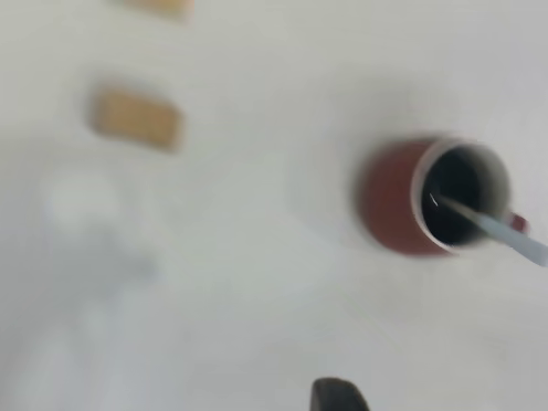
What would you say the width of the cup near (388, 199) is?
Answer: 11.8 centimeters
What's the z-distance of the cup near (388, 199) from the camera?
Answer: 53.1 centimeters
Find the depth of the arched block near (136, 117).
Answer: 49.6 centimeters
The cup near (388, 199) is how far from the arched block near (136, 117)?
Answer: 20.5 centimeters
